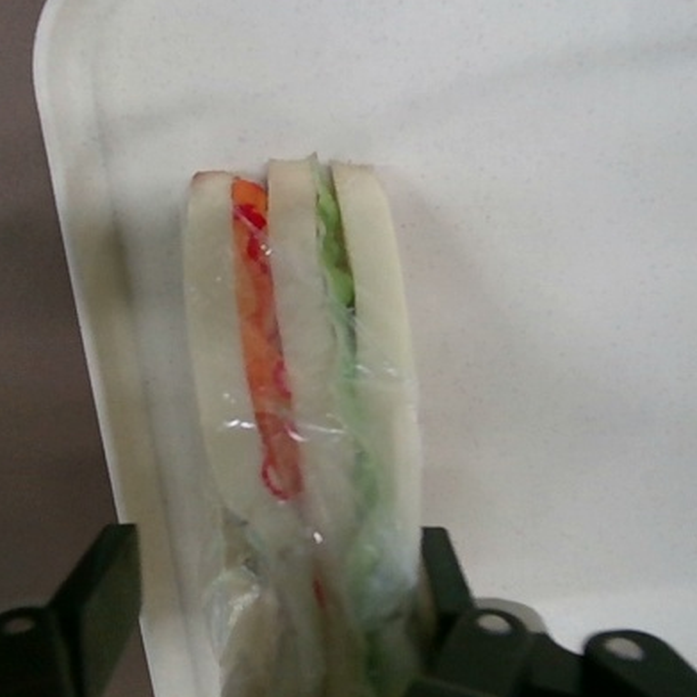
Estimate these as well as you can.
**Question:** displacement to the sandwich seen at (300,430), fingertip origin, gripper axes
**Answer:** 0.6 centimeters right, 3.8 centimeters up, 2.3 centimeters back

